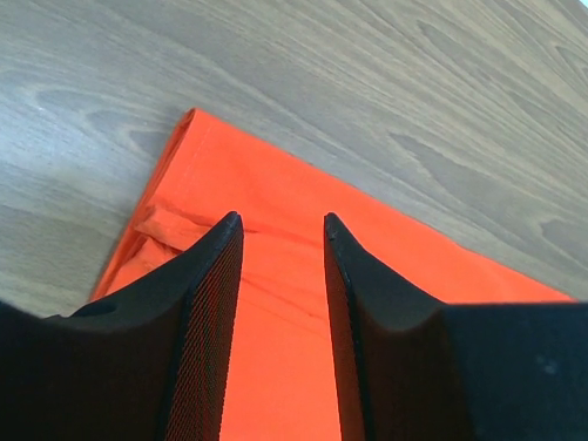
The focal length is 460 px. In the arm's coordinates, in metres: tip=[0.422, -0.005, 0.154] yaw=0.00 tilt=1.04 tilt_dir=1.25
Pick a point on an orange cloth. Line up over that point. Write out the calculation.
Orange cloth: pixel (217, 170)
Going straight down, the gripper lands at: (186, 215)
Offset right in the picture ≈ 0.020 m
Offset up in the picture ≈ 0.026 m
Picture right, in the arm's axes = (cos(yaw), sin(yaw)) = (cos(0.00), sin(0.00)) = (1.000, 0.000)
Picture up, in the arm's axes = (-sin(yaw), cos(yaw)) = (0.000, 1.000)
Move = offset right × picture right + offset up × picture up = 0.020 × (1.000, 0.000) + 0.026 × (0.000, 1.000) = (0.020, 0.026) m
Target = tip + move = (0.422, -0.005) + (0.020, 0.026) = (0.442, 0.021) m
Length of the move = √(0.020² + 0.026²) = 0.033 m
Lined up to begin with (within 0.02 m)? 0.033 ≥ 0.02, so no
